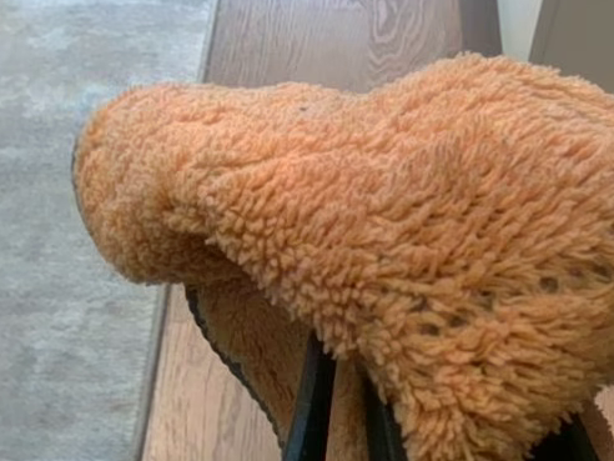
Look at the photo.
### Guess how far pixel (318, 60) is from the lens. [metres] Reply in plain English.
Measured from the camera, pixel (318, 60) is 1.37 metres away.

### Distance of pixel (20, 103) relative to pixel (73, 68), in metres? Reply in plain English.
The real-world distance between pixel (73, 68) and pixel (20, 103) is approximately 0.11 metres.

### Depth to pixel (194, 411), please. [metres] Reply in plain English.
The z-distance from the camera to pixel (194, 411) is 1.03 metres.

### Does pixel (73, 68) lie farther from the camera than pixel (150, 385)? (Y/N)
Y.

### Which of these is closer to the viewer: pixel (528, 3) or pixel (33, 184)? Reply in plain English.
Of pixel (528, 3) and pixel (33, 184), nearest the camera position is pixel (528, 3).

